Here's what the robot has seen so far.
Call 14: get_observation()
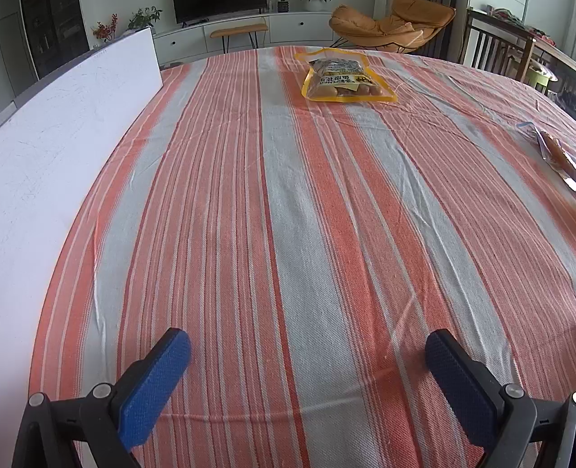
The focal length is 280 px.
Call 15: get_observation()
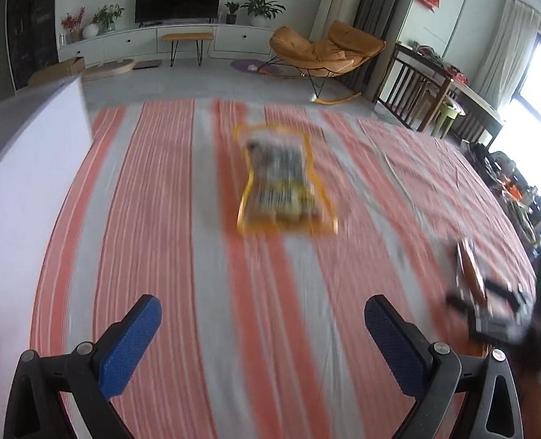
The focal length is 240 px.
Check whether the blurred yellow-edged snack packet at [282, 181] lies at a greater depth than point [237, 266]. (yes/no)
yes
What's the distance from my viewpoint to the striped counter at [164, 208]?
0.219 m
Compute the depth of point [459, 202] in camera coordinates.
0.356 m
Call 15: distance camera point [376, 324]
0.092 m
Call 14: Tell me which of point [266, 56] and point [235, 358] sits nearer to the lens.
point [235, 358]
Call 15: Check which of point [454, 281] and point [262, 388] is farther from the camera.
point [454, 281]
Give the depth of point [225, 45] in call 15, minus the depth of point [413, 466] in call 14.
1.798 m
